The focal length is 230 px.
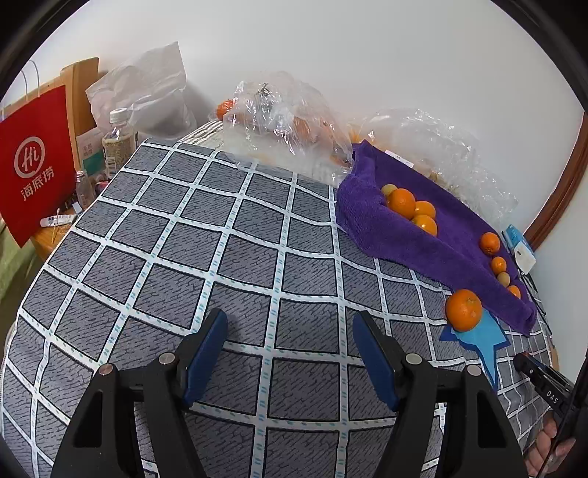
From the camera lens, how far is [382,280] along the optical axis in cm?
17.6

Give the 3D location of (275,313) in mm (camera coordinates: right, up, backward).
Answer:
(-9, -35, -131)

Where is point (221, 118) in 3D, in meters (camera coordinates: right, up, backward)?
(-0.111, 0.222, -0.306)

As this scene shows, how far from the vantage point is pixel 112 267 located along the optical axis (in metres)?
0.110

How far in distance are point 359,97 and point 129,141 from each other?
42.8 centimetres

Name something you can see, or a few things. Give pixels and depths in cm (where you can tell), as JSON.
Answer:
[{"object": "purple towel", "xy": [404, 235], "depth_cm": 17.6}, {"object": "blue star", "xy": [485, 340]}]

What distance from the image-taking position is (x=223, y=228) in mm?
160

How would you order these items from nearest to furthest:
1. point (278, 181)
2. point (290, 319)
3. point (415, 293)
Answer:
point (290, 319)
point (415, 293)
point (278, 181)

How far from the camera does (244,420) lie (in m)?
0.084

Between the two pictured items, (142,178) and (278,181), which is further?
(278,181)

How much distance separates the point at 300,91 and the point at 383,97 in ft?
0.676

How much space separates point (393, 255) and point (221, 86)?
48.5 centimetres

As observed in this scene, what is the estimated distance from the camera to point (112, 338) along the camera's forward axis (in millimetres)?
84

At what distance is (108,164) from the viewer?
245 millimetres

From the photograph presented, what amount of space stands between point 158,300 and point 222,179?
0.123 metres

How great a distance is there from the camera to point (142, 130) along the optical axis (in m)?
0.296

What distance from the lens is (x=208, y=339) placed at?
8.6 cm

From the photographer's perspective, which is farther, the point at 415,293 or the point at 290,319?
the point at 415,293
